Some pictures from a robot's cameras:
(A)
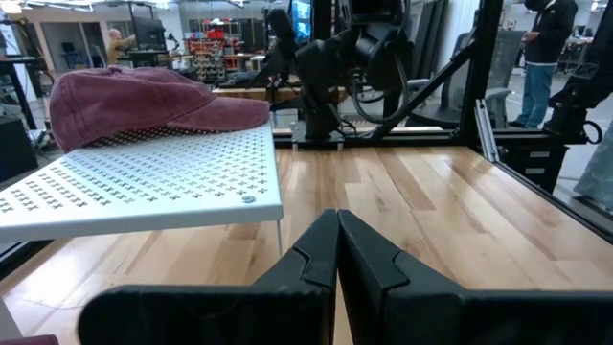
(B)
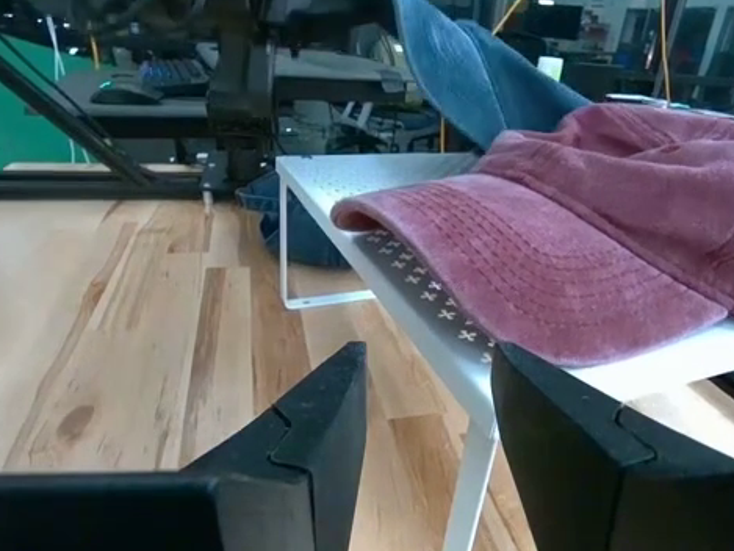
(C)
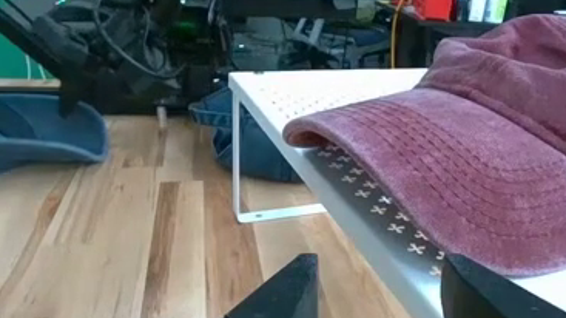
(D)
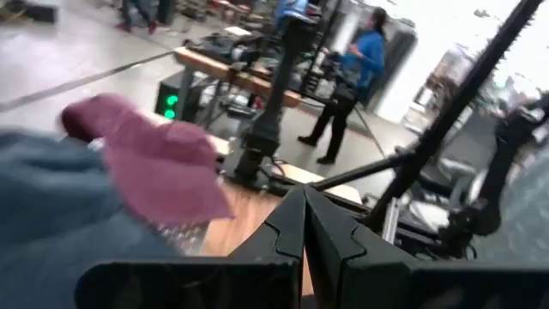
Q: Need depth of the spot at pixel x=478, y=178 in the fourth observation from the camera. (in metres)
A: 2.078m.
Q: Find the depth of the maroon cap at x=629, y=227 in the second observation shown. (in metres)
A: 0.202m.
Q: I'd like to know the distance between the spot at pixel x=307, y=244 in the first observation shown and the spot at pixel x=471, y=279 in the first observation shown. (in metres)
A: 0.319m.
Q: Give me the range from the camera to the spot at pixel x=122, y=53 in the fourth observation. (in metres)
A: 3.298m.
